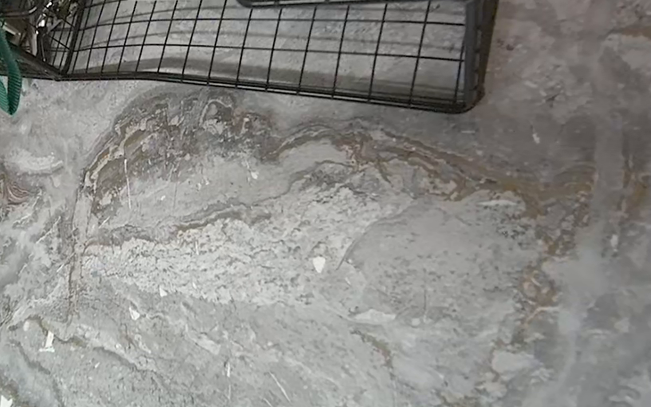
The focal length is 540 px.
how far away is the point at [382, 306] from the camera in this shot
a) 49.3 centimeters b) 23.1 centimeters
b
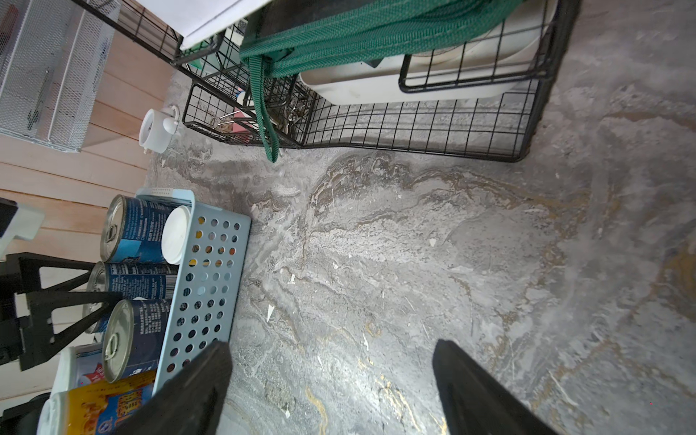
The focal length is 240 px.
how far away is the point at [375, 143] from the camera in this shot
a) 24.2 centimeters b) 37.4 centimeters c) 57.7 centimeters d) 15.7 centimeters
a
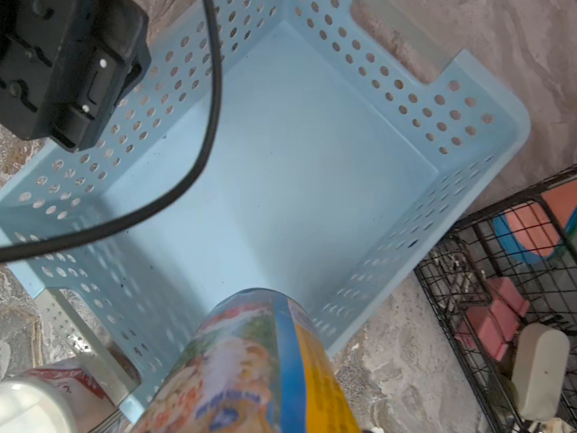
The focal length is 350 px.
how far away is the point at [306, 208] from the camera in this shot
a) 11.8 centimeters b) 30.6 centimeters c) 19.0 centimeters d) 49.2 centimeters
b
